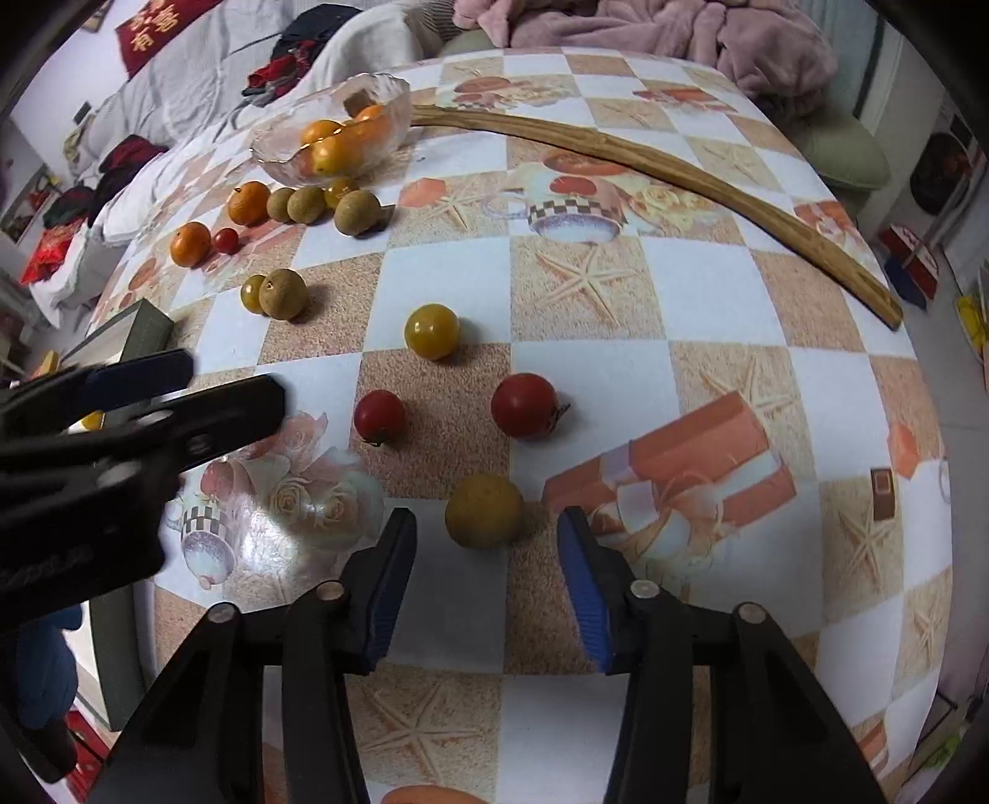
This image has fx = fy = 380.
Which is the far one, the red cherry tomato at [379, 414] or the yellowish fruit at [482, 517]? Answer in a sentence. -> Between the red cherry tomato at [379, 414] and the yellowish fruit at [482, 517], the one lying at greater depth is the red cherry tomato.
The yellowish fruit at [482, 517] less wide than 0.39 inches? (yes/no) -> no
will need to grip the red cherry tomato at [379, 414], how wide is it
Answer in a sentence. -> Width-wise, the red cherry tomato at [379, 414] comes in at 0.8 inches.
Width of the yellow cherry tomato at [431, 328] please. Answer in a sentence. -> The width across the yellow cherry tomato at [431, 328] works out to 0.8 inches.
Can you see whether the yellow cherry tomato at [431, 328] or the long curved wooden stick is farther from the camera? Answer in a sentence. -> Of the yellow cherry tomato at [431, 328] and the long curved wooden stick, the one farther from the camera is the long curved wooden stick.
